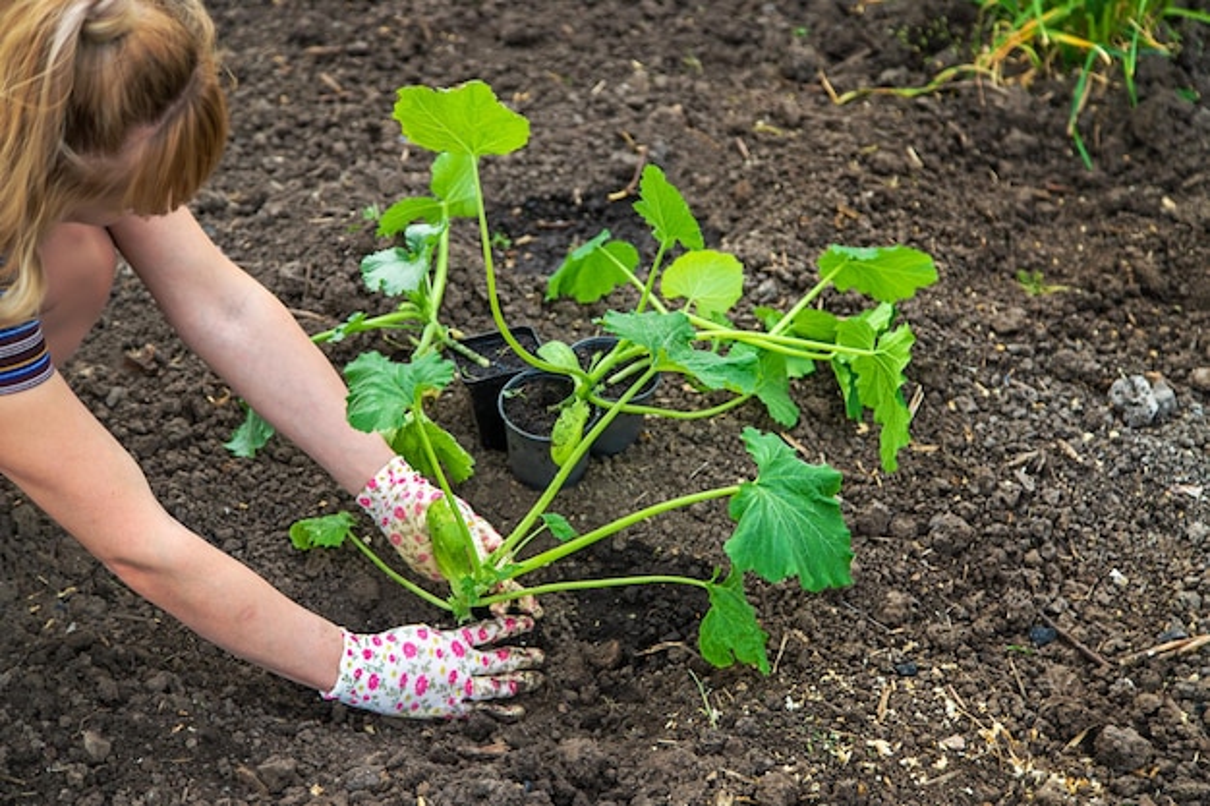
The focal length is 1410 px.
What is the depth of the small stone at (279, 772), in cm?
208.8
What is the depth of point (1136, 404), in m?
2.764
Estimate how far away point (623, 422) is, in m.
2.590
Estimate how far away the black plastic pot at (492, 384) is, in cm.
260.2
